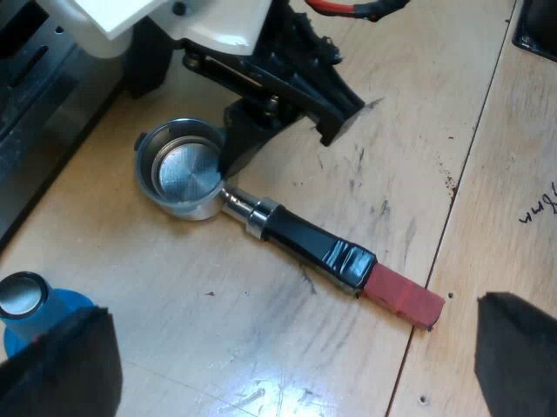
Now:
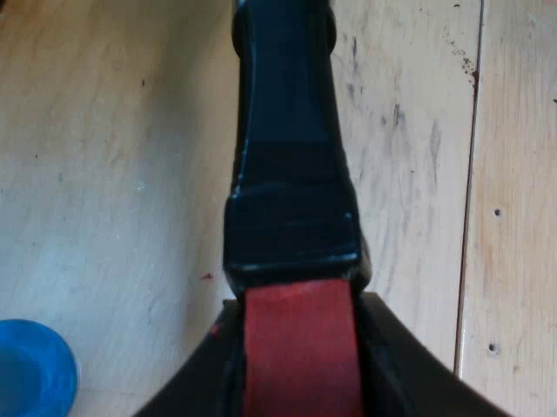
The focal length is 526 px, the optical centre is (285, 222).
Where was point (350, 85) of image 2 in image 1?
[352, 180]
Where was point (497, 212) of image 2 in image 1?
[450, 295]
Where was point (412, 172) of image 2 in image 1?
[386, 251]
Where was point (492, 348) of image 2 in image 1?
[423, 400]
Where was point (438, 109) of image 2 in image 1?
[418, 210]
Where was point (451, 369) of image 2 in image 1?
[385, 409]
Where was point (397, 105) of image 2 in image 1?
[385, 201]
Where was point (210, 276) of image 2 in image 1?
[213, 294]
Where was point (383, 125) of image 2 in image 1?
[371, 213]
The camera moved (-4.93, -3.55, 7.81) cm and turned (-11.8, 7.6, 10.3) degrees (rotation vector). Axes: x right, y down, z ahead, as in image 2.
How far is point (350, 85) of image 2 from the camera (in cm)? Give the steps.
In image 1: (352, 180)
Lens distortion: small
With the camera's turn undone = (352, 180) rotated by (11.8, -7.6, -10.3) degrees = (264, 63)
Disparity in x = 264 - 350 = -86 px
Pixels from centre = 264 - 285 = -21 px
Depth = (focal length * move right - pixels from centre * move ahead) / disparity = (526 * (-4.93) - (-21) * 7.81) / (-86) = (-2593.18 - (-164.01)) / (-86) = -2429.17 / (-86) = 28.2 cm
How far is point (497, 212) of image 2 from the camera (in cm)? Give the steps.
In image 1: (450, 295)
Lens distortion: small
With the camera's turn undone = (450, 295) rotated by (11.8, -7.6, -10.3) degrees = (376, 162)
Disparity in x = 376 - 497 = -121 px
Pixels from centre = 376 - 285 = 91 px
Depth = (focal length * move right - pixels from centre * move ahead) / disparity = (526 * (-4.93) - 91 * 7.81) / (-121) = (-2593.18 - 710.71) / (-121) = -3303.89 / (-121) = 27.3 cm
